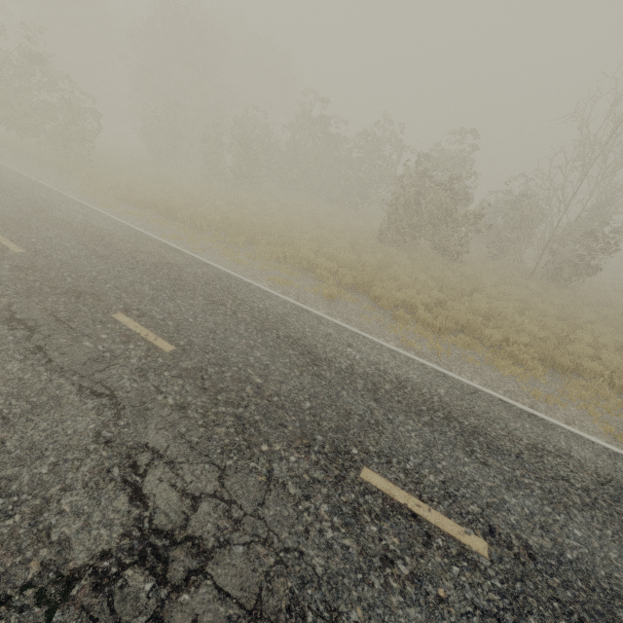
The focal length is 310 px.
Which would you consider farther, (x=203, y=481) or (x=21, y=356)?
(x=21, y=356)

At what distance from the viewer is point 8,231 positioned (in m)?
7.80

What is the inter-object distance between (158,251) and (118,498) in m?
7.33

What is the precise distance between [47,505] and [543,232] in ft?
64.5

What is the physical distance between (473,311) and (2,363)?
38.3ft

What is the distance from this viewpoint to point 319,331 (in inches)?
274

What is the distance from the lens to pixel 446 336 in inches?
340

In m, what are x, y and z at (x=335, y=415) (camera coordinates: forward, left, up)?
(4.68, -0.36, -1.56)

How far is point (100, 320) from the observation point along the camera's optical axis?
5.44 m

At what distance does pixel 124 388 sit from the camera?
13.9 ft

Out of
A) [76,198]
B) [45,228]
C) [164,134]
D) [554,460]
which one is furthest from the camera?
[164,134]

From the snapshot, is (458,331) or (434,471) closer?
(434,471)

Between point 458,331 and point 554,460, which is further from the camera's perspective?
point 458,331

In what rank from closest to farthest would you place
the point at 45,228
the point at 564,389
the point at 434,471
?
the point at 434,471
the point at 564,389
the point at 45,228

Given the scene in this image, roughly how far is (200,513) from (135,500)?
2.12 ft

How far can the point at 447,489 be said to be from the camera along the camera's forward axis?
3.97 meters

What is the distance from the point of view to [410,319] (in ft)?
30.1

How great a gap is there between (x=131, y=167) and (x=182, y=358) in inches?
852

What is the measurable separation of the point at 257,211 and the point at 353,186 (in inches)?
423

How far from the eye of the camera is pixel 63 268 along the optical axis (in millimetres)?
6773

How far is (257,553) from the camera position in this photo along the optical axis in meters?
2.91

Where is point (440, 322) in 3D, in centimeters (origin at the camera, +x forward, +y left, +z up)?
(880, -365, -32)
